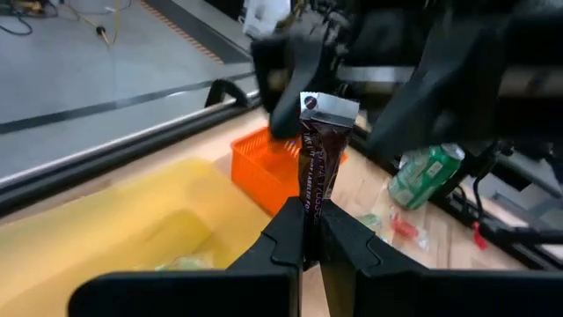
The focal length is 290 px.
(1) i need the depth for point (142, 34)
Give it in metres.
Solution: 2.462 metres from the camera.
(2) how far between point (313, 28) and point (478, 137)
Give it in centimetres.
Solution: Roughly 10.7 centimetres.
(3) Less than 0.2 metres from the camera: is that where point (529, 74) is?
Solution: Yep.
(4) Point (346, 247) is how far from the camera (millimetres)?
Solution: Looks like 67 millimetres.
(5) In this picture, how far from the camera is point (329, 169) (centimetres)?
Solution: It's about 9.4 centimetres away.
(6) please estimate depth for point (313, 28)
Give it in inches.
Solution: The camera is 6.7 inches from point (313, 28).
